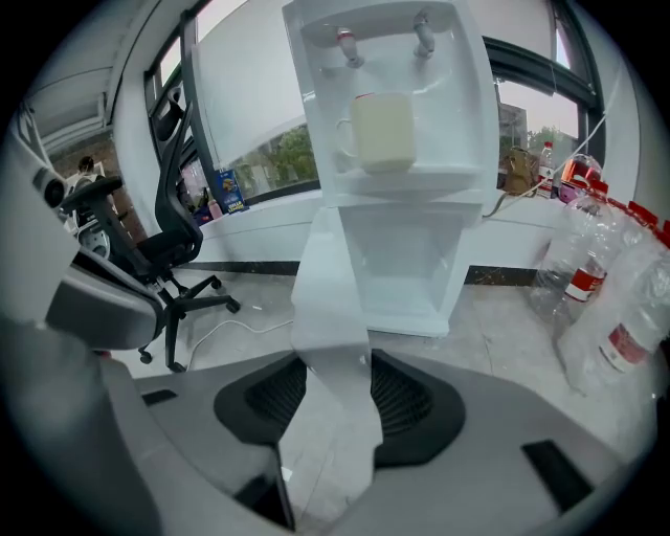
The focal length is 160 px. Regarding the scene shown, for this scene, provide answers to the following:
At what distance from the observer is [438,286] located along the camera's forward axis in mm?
402

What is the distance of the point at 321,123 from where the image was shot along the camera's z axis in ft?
0.650

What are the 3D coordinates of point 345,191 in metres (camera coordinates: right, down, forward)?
(0.014, -0.134, 0.250)

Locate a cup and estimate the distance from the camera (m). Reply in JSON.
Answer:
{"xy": [381, 130], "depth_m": 0.145}

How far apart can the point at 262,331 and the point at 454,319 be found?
2.362ft

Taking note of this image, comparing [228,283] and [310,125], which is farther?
[228,283]

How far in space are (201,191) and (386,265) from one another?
1717mm

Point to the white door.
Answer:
[330, 299]

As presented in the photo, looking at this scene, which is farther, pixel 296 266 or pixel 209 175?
pixel 209 175

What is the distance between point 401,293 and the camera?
51.1cm

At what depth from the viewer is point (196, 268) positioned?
130.8 centimetres

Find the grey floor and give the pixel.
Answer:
[504,325]

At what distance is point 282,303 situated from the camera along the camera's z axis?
0.695m

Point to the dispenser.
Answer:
[389,62]

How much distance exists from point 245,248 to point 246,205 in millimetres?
390

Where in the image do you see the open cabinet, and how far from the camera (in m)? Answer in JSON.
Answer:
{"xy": [407, 273], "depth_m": 0.499}

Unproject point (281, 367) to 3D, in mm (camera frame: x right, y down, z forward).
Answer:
(-30, 52, 74)

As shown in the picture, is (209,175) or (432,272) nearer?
(432,272)

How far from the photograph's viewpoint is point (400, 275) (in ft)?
1.696

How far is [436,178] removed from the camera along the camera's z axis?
0.177m

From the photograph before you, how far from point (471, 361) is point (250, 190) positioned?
1524 mm

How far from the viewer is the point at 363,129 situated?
15.3cm
